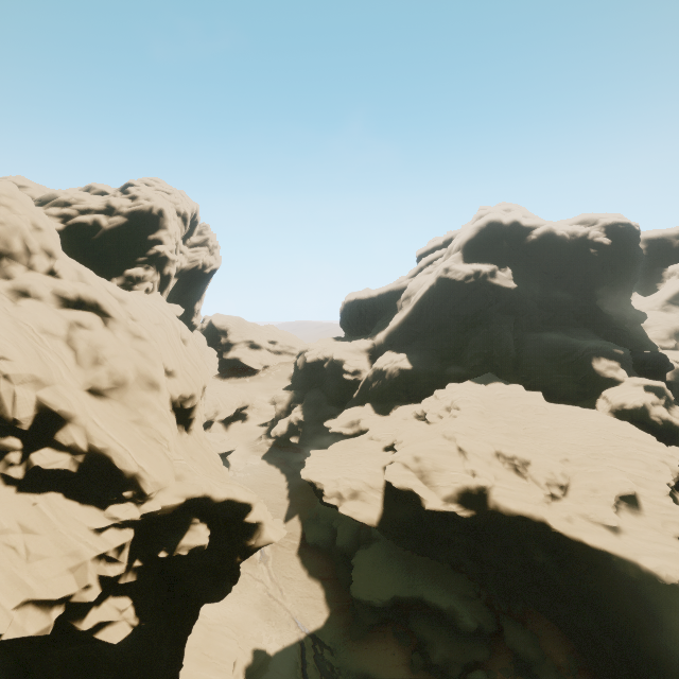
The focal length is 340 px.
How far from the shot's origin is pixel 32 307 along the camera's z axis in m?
24.7

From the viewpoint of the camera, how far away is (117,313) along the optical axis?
2766cm

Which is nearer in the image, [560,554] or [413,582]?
[560,554]

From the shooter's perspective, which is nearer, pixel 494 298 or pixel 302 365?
pixel 494 298

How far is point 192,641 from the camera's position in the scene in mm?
31750

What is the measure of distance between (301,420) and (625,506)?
47.7 meters

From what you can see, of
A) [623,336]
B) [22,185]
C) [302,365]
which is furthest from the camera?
[302,365]

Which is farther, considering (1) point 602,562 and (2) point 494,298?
(2) point 494,298

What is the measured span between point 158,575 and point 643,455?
42809mm

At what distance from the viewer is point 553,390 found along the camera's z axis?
170 ft

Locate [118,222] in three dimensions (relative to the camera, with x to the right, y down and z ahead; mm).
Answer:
(-27345, -14492, 41969)

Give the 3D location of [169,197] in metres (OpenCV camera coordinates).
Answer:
(-25.42, -21.15, 50.69)

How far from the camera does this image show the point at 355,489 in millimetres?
33562

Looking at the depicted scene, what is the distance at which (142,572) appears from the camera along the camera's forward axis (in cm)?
1922

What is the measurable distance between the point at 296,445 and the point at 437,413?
1149 inches

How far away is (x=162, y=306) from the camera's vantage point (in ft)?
115

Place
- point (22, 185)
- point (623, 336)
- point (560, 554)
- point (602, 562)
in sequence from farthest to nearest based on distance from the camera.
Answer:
point (623, 336)
point (22, 185)
point (560, 554)
point (602, 562)

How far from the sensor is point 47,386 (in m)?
21.6

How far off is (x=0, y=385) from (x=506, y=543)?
38.0m

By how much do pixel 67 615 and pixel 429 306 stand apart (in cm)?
6120

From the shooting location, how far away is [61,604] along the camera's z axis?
53.2 feet

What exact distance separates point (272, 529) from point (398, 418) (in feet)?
89.1

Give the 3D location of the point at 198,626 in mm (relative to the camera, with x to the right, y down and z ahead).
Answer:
(-13819, 28212, 33375)
